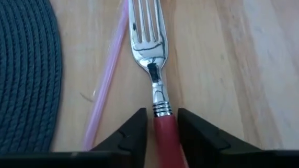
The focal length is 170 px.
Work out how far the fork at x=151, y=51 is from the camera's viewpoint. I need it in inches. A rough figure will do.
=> Approx. 4 in
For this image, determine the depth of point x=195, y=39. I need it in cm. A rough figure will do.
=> Approx. 11 cm
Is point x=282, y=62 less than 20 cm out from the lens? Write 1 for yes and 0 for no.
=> 1
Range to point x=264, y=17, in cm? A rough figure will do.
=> Approx. 11 cm
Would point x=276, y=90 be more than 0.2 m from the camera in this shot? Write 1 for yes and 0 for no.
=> 0
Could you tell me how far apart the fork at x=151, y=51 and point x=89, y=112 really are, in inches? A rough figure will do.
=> Approx. 2 in
